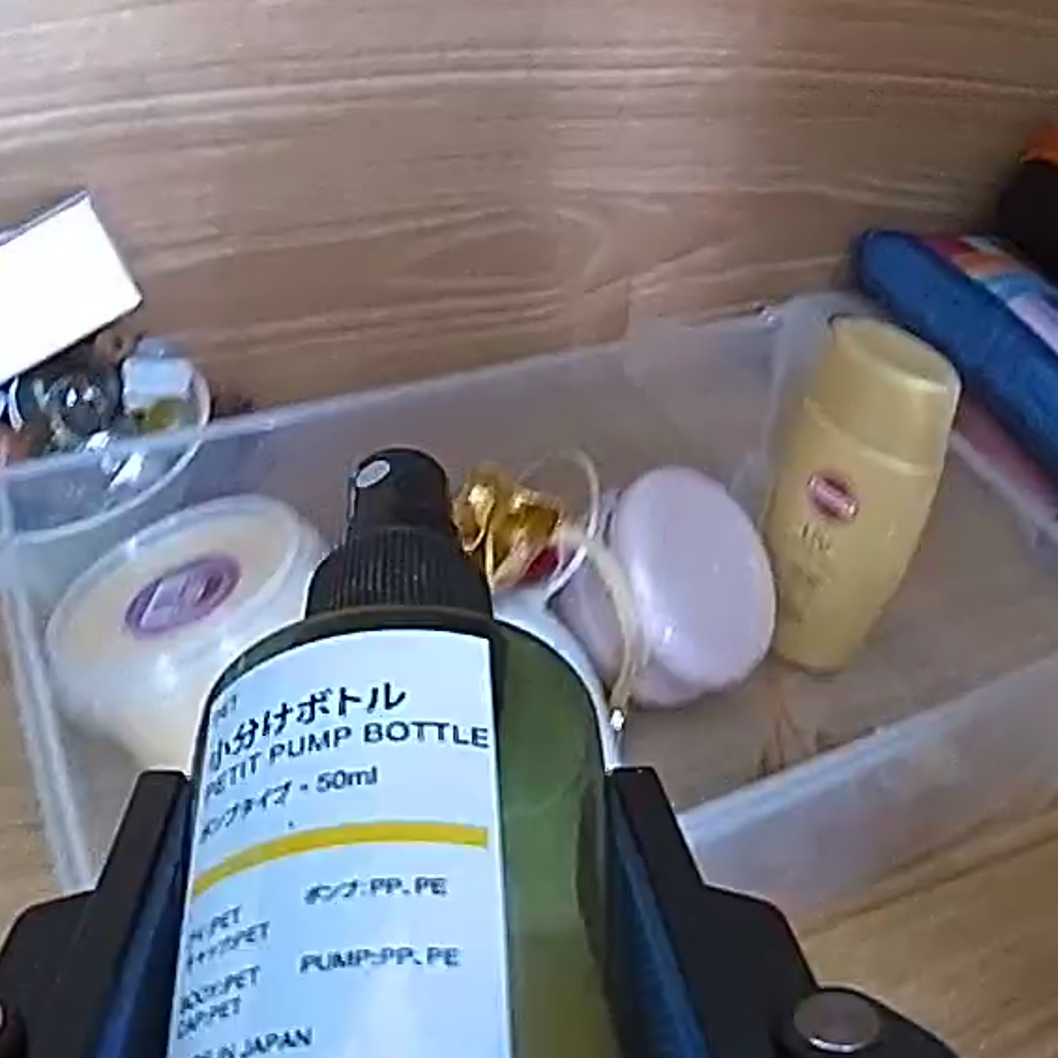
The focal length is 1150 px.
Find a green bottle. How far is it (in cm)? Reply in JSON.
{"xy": [388, 1047], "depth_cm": 7.3}
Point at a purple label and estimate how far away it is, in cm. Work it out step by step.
Location: (191, 590)
Edges: (126, 624), (238, 568)
Apparent size = sqrt((238 - 126)^2 + (624 - 568)^2) = 125 px
True size ≈ 2.8 cm
Depth = focal length * true size / apparent size = 1150 * 2.8 / 125 = 25.8 cm
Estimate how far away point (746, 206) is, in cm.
43.5
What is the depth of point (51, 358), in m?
0.327
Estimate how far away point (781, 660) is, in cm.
33.3
